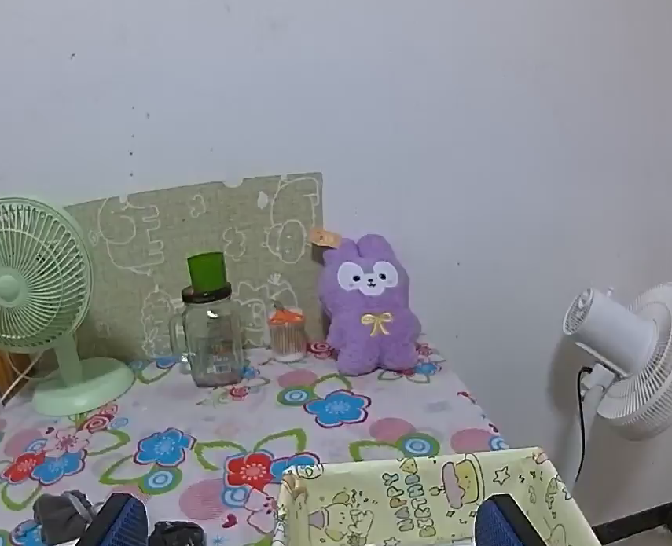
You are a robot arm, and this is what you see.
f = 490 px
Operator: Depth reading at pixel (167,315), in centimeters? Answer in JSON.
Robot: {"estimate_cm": 78.2}
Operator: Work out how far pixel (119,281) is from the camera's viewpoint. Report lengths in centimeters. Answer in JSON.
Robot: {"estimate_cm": 75.9}
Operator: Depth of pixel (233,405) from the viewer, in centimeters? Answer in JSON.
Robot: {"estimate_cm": 61.3}
